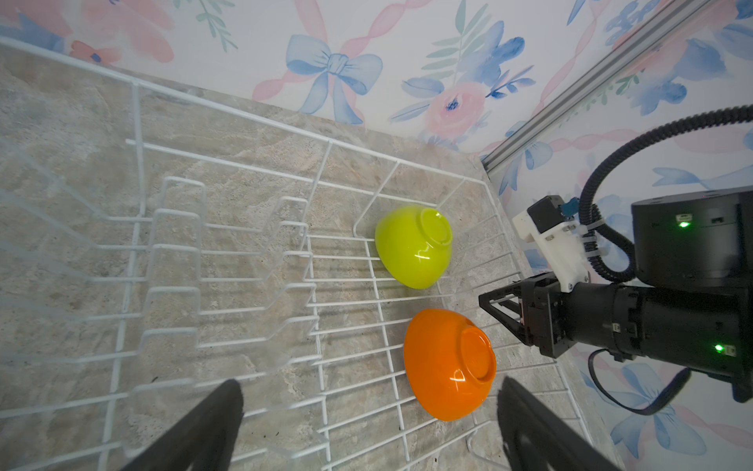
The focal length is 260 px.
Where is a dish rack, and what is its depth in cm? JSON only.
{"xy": [191, 269], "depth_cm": 24.7}
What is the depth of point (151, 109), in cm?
29.0
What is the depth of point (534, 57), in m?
0.474
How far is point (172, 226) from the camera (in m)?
0.253
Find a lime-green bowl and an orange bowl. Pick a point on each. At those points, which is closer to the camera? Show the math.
Lime-green bowl: at (414, 231), depth ~ 32.2 cm
Orange bowl: at (451, 360), depth ~ 27.1 cm
Compare the depths: 27.1 < 32.2
Closer to the camera: orange bowl
